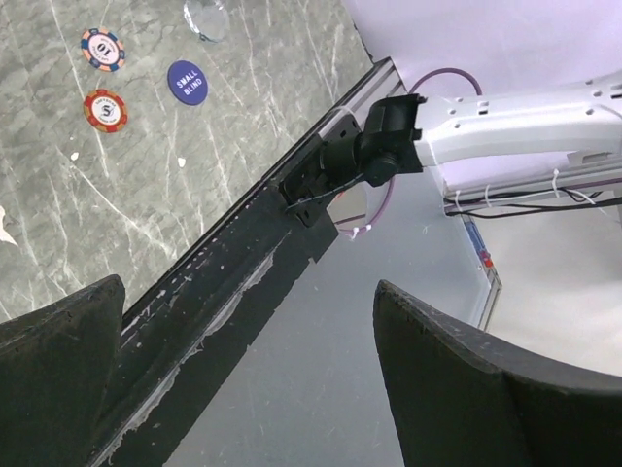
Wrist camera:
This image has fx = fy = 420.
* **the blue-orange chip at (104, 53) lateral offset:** 15 centimeters to the left
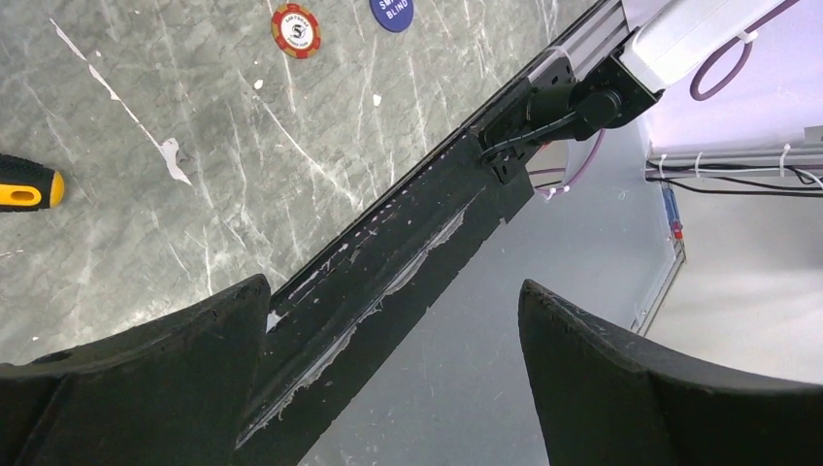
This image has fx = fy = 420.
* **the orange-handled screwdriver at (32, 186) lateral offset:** 19 centimeters to the left
